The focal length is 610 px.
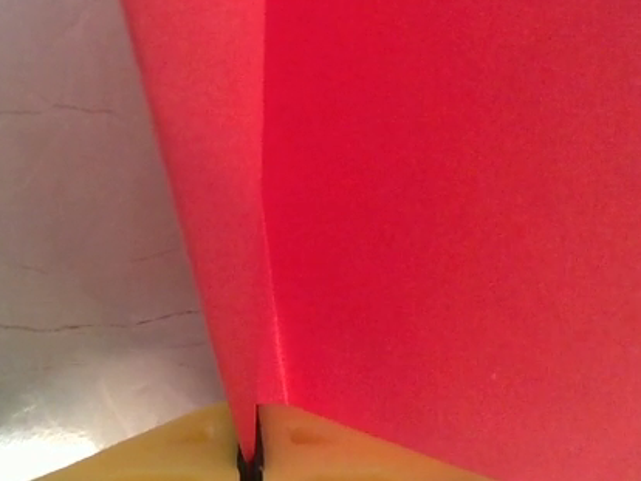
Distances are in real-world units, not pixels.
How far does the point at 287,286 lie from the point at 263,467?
45 mm

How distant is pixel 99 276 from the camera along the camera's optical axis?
9.6cm

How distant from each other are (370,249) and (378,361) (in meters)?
0.022

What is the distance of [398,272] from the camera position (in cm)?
11.4

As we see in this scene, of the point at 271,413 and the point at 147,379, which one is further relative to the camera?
the point at 147,379

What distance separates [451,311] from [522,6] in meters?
0.055

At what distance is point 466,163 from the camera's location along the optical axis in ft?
0.363

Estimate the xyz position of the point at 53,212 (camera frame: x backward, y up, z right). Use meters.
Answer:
(-0.087, 0.004, -0.040)

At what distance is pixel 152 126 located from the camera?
94 mm

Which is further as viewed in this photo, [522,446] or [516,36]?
[522,446]

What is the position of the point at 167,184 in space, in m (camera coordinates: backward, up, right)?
(-0.100, 0.009, -0.026)

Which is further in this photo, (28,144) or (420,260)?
(420,260)

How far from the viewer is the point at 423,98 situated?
0.106m

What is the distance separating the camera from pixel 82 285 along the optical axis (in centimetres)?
9.4

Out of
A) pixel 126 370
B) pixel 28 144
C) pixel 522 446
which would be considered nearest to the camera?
pixel 28 144

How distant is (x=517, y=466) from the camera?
0.131 m

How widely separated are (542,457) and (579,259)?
0.042m

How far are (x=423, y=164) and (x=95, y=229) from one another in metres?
0.057

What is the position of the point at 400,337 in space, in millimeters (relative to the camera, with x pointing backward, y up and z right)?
(-118, -18, 15)

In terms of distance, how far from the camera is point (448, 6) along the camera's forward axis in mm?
103

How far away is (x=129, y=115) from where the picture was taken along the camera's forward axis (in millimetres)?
92

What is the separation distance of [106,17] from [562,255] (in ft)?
0.297

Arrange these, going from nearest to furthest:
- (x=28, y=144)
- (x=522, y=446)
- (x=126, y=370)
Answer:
(x=28, y=144) < (x=126, y=370) < (x=522, y=446)
